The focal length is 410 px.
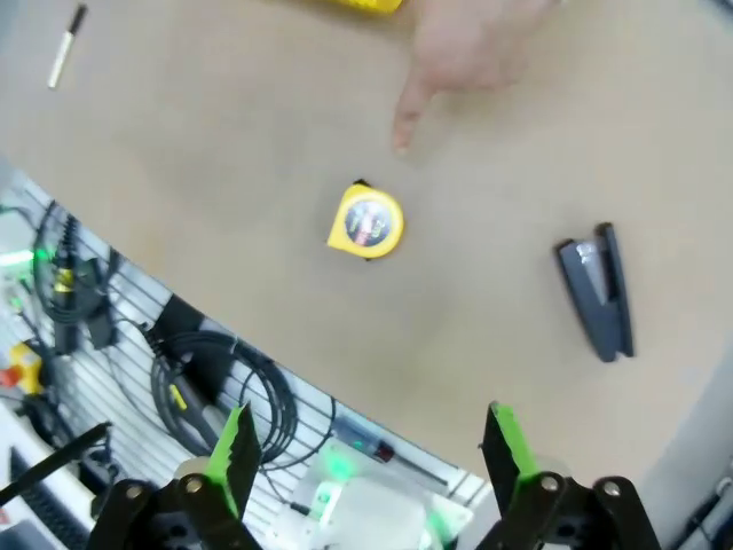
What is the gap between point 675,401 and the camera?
33.4 cm

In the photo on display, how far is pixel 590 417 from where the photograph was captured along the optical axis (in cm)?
35.2

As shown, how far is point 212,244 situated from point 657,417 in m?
0.492

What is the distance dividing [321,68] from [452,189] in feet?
0.569

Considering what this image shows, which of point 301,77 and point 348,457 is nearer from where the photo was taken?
point 301,77

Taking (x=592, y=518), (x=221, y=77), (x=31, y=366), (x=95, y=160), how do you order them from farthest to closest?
(x=31, y=366) > (x=95, y=160) > (x=221, y=77) > (x=592, y=518)

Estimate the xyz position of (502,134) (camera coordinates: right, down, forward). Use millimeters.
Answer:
(121, -134, 341)

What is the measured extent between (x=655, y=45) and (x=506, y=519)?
45.6 cm

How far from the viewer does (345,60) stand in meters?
0.358

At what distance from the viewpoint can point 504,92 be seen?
0.336 m

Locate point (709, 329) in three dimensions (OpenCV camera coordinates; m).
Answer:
(0.352, 0.046, 0.321)

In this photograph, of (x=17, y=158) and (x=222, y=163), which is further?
(x=17, y=158)

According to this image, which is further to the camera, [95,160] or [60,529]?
[60,529]

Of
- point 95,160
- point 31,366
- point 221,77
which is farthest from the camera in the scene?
point 31,366

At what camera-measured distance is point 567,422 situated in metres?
0.356

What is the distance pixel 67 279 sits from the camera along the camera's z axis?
586 millimetres

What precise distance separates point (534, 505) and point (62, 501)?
940mm

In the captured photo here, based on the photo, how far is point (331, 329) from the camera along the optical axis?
0.385m

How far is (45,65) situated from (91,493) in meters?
0.761

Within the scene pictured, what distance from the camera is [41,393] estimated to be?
618 mm

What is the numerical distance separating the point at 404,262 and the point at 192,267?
0.710 feet

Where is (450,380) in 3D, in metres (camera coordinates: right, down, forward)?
(0.077, 0.088, 0.371)

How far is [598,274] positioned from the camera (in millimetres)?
316
